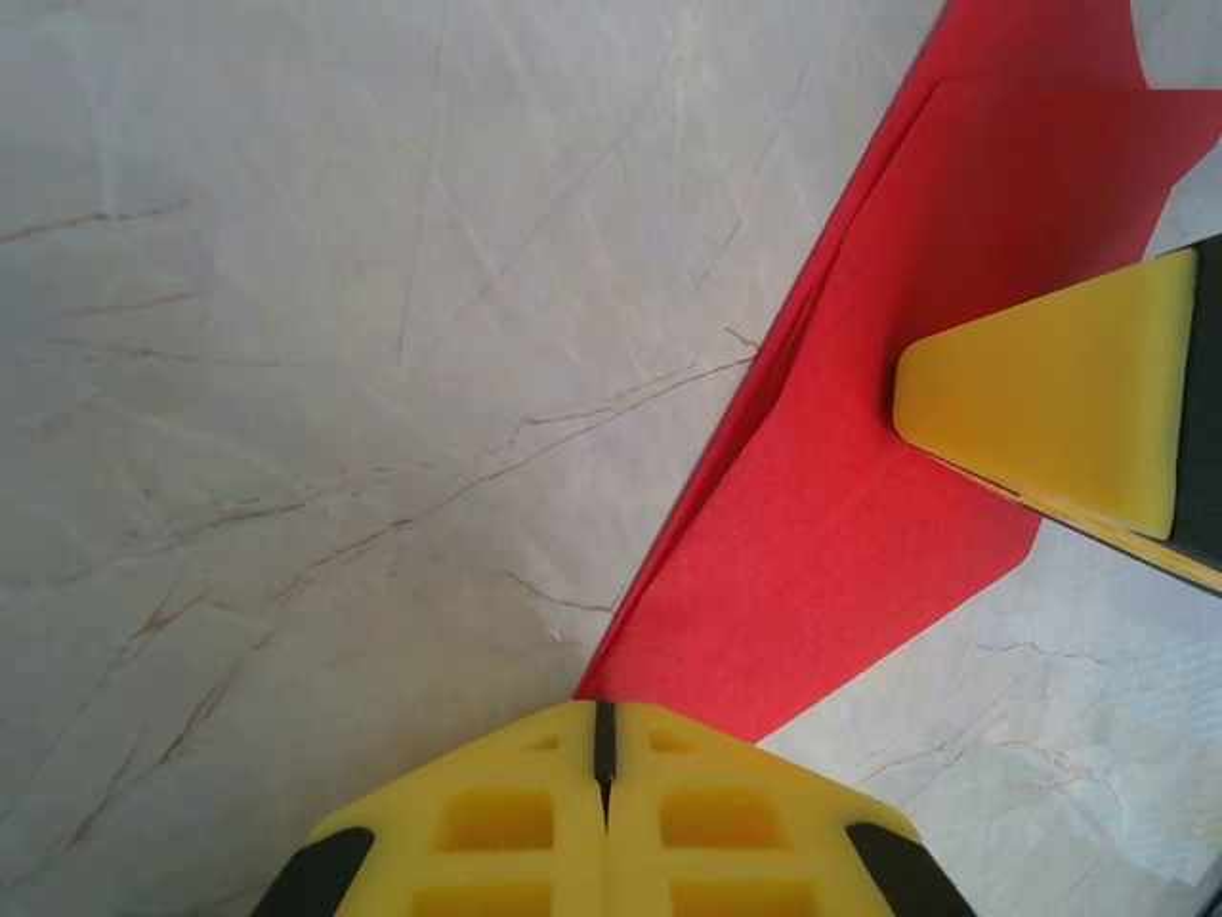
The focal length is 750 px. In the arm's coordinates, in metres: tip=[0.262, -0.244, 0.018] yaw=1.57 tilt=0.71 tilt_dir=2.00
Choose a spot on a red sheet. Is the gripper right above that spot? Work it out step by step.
Red sheet: pixel (1024, 161)
Spot straight below the gripper: (589, 733)
Offset right in the image ≈ 0.094 m
Offset up in the image ≈ 0.079 m
Image right, in the arm's axes = (cos(yaw), sin(yaw)) = (cos(1.57), sin(1.57)) = (0.001, 1.000)
Image up, in the arm's axes = (-sin(yaw), cos(yaw)) = (-1.000, 0.001)
Move = offset right × image right + offset up × image up = 0.094 × (0.001, 1.000) + 0.079 × (-1.000, 0.001) = (-0.079, 0.094) m
New position = tip + move = (0.262, -0.244) + (-0.079, 0.094) = (0.183, -0.150) m
Length of the move = √((-0.079)² + 0.094²) = 0.123 m
Lined up (within 0.02 m)? 0.123 ≥ 0.02, so no
